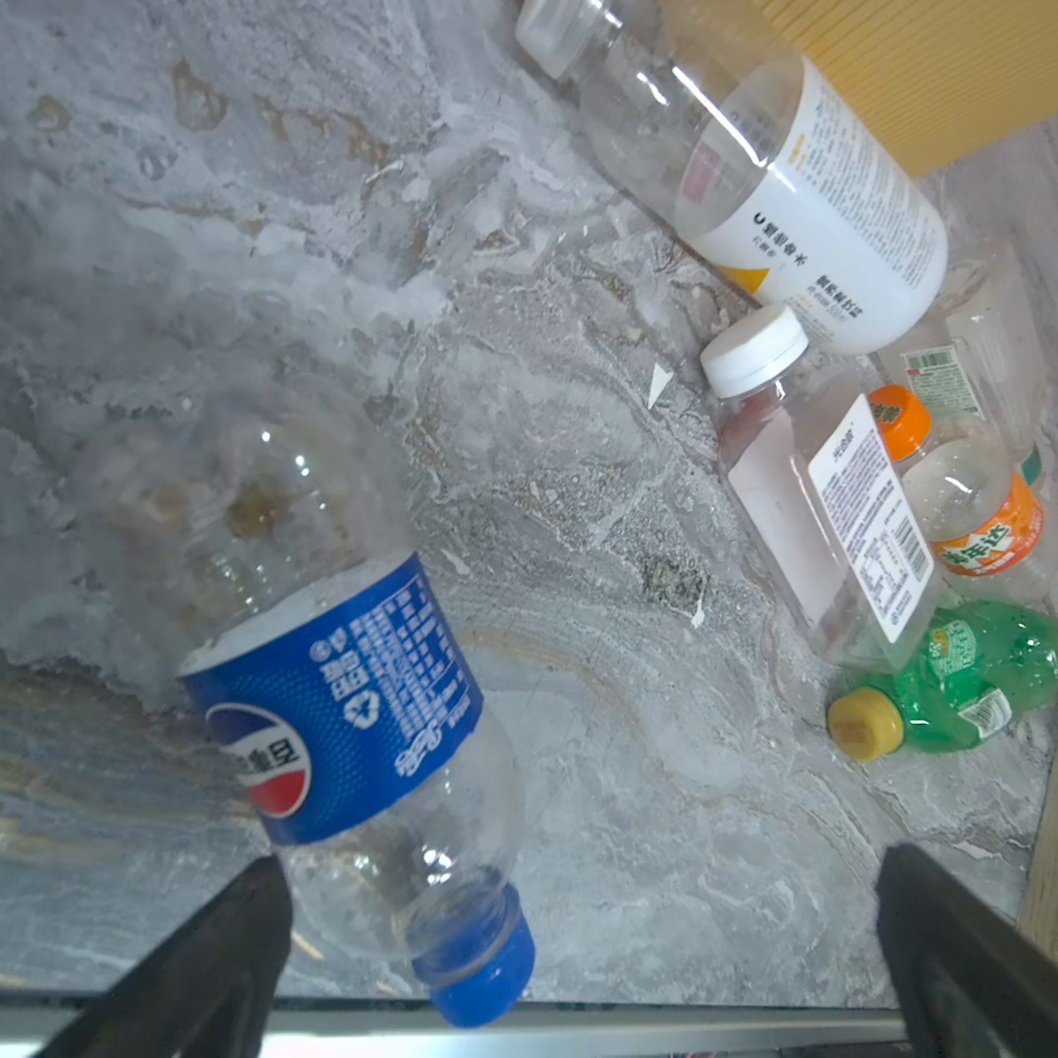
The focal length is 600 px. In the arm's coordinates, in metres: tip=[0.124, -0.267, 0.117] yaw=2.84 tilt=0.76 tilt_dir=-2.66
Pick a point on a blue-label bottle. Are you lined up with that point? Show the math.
Blue-label bottle: at (339, 692)
Where the gripper would land if it went straight down: (463, 780)
Error right in the picture ≈ -0.028 m
Error up in the picture ≈ 0.022 m
Picture right, in the arm's axes = (cos(yaw), sin(yaw)) = (cos(2.84), sin(2.84)) = (-0.955, 0.297)
Picture up, in the arm's axes = (-sin(yaw), cos(yaw)) = (-0.297, -0.955)
Move = error right * picture right + error up * picture up = -0.028 * (-0.955, 0.297) + 0.022 * (-0.297, -0.955) = (0.020, -0.029) m
New position = tip + move = (0.124, -0.267) + (0.020, -0.029) = (0.144, -0.296) m
Distance to move = sqrt(0.020^2 + (-0.029)^2) = 0.035 m
Lined up (within 0.02 m)? 0.035 >= 0.02, so no
